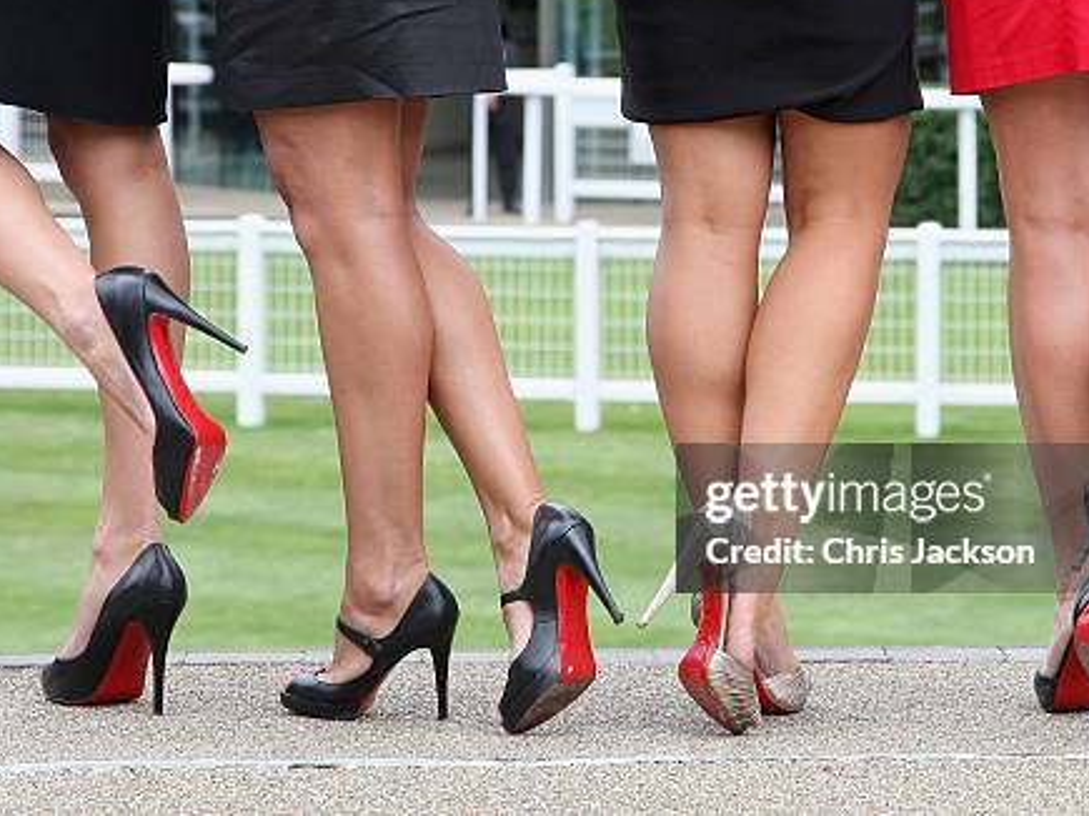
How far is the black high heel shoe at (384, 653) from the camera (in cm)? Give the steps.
Edge pixels: (280, 694), (448, 692)
Physical span parallel to the image plane ≈ 21.5 cm
Span in the image = √((448 − 280)² + (694 − 692)²) = 168 px
Focal length ≈ 3190 px
Distance from the camera = focal length × physical span / span in the image = 3190 × 21.5 / 168 = 408.2 cm
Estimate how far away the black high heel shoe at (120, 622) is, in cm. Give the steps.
Edge pixels: (154, 542), (155, 714)
Physical span parallel to the image plane ≈ 22.2 cm
Span in the image = √((155 − 154)² + (714 − 542)²) = 172 px
Distance from the camera = focal length × physical span / span in the image = 3190 × 22.2 / 172 = 411.7 cm
